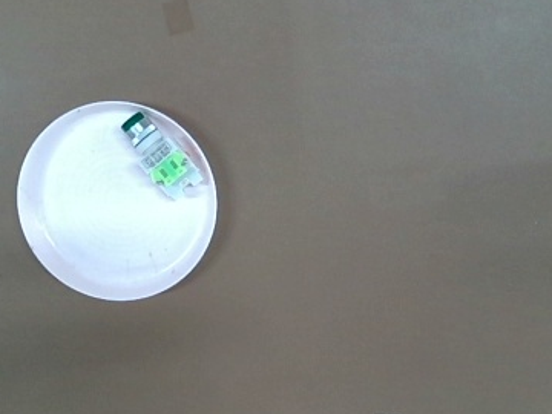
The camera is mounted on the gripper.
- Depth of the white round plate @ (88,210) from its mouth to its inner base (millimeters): 14
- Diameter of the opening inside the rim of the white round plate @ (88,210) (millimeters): 175
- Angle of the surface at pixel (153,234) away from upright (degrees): 89
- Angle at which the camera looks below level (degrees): 81
